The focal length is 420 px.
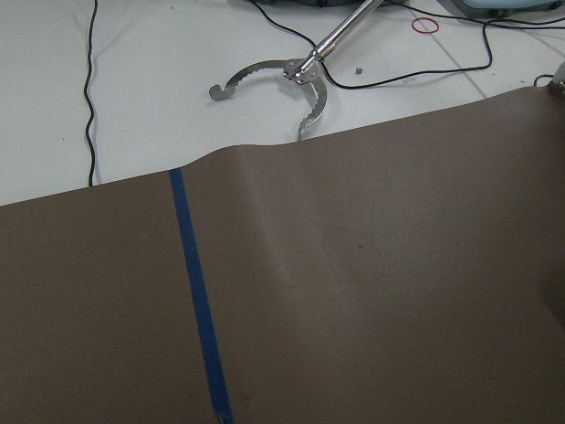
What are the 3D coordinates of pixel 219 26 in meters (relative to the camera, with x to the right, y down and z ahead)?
(-0.098, -0.290, 0.666)

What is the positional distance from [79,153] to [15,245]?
0.220 meters

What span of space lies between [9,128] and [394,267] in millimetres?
504

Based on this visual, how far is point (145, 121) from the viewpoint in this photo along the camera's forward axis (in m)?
0.541

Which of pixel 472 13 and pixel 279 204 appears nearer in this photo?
pixel 279 204

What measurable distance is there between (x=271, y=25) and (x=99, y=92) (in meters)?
0.281

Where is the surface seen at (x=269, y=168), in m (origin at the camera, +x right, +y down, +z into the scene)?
(-0.011, -0.036, 0.354)

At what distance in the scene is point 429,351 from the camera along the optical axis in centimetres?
26.7

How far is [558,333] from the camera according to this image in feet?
0.892

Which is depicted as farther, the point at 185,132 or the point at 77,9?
the point at 77,9

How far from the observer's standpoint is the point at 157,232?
319 millimetres

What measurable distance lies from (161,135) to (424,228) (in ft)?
1.137

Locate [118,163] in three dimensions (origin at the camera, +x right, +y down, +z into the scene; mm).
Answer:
(-193, -57, 499)

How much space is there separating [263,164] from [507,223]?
196 mm

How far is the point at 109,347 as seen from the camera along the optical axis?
269 mm

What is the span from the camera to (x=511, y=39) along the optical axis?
0.645 metres

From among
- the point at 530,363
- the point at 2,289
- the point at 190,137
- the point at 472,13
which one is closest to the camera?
the point at 530,363

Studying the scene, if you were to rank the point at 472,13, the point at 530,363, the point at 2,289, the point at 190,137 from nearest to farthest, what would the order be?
the point at 530,363, the point at 2,289, the point at 190,137, the point at 472,13

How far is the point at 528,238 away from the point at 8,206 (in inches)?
15.69

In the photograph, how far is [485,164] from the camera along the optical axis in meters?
0.356

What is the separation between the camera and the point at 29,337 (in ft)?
0.897

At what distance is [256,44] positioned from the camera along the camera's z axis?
638mm

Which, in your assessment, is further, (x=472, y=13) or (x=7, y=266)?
(x=472, y=13)
